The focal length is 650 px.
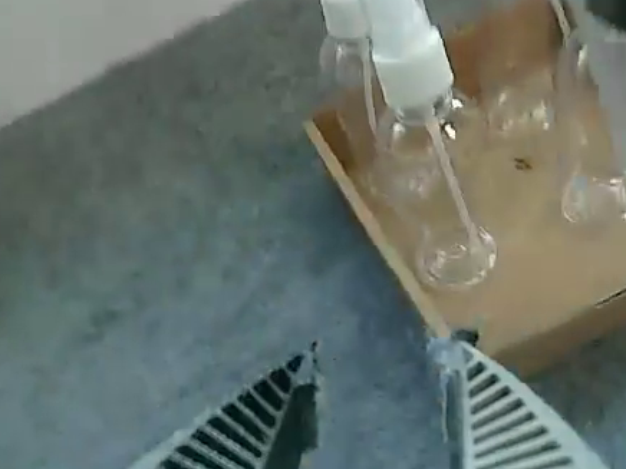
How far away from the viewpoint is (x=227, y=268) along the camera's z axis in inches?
12.76

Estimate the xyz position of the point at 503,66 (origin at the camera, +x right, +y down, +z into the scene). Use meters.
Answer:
(0.095, -0.083, 0.326)

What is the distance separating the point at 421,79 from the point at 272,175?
16.4 centimetres

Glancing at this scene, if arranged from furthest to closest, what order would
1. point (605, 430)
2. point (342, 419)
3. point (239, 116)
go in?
1. point (239, 116)
2. point (342, 419)
3. point (605, 430)

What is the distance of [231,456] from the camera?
0.317 feet

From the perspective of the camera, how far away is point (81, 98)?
1.440ft

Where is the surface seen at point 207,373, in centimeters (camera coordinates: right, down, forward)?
(-4.8, 6.3, 29.4)

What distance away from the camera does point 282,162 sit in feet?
1.16

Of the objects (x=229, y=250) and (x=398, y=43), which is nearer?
(x=398, y=43)

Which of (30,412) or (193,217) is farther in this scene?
(193,217)

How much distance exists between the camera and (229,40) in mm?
426

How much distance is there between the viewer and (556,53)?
333 mm

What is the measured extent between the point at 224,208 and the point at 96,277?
7.7cm

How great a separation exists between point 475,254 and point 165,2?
10.67 inches

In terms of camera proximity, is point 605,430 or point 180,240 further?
point 180,240

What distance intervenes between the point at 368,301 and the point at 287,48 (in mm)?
188

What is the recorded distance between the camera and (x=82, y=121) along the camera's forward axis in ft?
1.39

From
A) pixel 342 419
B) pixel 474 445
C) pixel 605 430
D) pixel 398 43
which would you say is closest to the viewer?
pixel 474 445

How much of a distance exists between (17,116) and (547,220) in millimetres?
350

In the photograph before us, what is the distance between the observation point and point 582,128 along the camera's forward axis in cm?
30.5

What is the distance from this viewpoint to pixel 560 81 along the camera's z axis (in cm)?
32.4

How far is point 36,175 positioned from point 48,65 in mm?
77

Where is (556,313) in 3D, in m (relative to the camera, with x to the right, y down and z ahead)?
(0.098, 0.032, 0.258)
